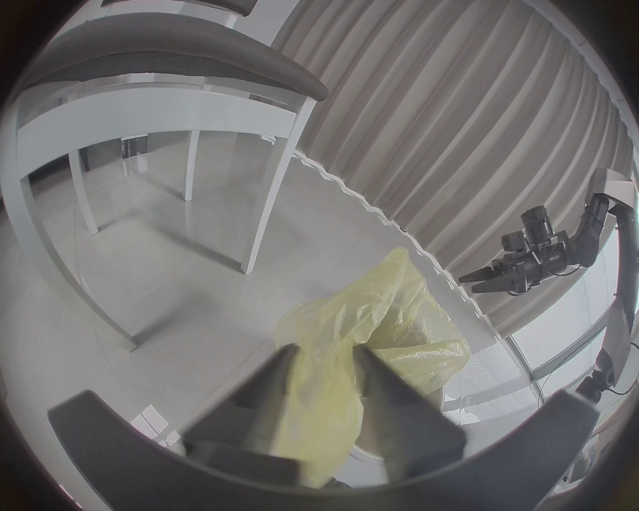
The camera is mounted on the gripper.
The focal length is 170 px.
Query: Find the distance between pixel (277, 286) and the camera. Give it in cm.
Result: Roughly 47.2 cm.
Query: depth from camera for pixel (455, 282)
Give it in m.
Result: Roughly 1.127 m.
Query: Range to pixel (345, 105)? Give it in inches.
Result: Roughly 41.6 in.
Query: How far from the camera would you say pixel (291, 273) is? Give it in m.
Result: Roughly 0.525 m.
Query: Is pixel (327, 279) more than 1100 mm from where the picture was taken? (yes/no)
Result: No.
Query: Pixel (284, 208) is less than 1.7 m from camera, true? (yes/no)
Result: Yes.
